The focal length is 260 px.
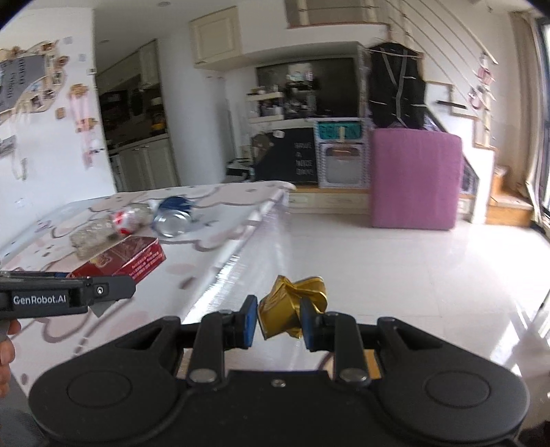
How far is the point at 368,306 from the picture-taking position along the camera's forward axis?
1.25m

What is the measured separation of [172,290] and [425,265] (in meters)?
1.57

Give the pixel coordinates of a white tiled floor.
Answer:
[395,268]

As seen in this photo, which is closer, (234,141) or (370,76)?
(370,76)

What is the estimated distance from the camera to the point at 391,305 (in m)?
1.23

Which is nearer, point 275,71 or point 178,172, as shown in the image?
point 275,71

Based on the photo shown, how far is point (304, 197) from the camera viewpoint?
2.22m

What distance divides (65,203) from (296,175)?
5.963ft

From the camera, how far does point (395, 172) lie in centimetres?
168.5

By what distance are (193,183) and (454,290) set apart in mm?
2431

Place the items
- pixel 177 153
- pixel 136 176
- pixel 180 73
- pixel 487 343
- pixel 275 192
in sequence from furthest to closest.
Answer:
pixel 136 176
pixel 177 153
pixel 180 73
pixel 487 343
pixel 275 192

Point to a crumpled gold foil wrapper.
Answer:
(292,306)

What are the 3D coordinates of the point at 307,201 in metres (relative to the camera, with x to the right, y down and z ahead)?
(0.228, -0.328, 2.238)

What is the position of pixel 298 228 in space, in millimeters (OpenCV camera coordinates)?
(142, -83, 2091)

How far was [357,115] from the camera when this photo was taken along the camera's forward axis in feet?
6.02

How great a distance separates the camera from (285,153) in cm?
216.0

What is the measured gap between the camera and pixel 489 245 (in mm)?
1516

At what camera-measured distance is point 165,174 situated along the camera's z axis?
252.6 centimetres

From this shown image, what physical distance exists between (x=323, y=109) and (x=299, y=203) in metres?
0.93
